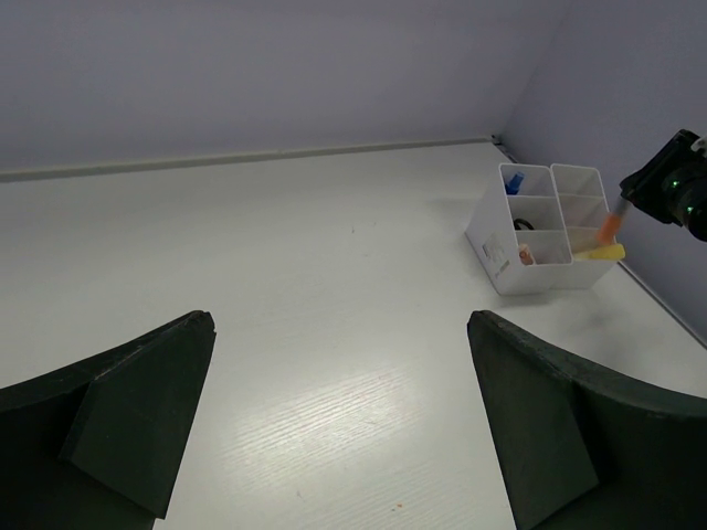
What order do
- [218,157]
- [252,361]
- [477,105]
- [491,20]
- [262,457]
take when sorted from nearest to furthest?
[262,457]
[252,361]
[218,157]
[491,20]
[477,105]

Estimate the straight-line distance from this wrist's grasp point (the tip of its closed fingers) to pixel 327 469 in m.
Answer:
0.328

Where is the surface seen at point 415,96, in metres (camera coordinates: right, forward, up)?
(0.114, 0.827, 0.336)

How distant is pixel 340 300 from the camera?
568mm

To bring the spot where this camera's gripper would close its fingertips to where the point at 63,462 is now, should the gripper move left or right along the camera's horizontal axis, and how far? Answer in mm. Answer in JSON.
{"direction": "left", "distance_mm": 46}

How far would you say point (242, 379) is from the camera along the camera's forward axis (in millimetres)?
464

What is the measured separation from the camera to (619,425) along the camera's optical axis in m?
0.066

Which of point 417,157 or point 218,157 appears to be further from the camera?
point 417,157

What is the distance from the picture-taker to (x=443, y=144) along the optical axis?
0.930m

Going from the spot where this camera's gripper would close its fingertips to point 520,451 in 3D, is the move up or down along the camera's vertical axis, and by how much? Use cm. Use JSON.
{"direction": "down", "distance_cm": 2.8}

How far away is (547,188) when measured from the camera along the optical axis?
66.8 cm

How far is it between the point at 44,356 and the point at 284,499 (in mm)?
279

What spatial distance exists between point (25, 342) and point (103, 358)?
17.20 inches

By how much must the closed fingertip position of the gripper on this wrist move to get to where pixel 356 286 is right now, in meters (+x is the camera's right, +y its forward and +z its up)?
(0.005, 0.441, -0.004)

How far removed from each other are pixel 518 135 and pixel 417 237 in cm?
48.3

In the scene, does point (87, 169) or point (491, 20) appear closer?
point (87, 169)

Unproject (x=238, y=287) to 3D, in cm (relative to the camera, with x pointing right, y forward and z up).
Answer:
(-14.9, 54.2, -2.0)

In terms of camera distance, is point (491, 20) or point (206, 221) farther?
point (491, 20)

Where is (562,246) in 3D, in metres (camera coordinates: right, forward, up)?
(0.305, 0.637, 0.036)

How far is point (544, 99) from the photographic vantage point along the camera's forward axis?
2.996 ft

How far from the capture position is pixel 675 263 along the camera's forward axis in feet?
2.447

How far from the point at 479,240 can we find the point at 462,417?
30.0cm

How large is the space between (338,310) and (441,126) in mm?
549

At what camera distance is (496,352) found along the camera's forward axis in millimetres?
124

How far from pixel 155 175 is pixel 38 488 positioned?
0.650 meters

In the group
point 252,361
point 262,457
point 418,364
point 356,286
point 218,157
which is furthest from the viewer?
point 218,157

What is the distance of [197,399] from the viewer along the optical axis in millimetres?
137
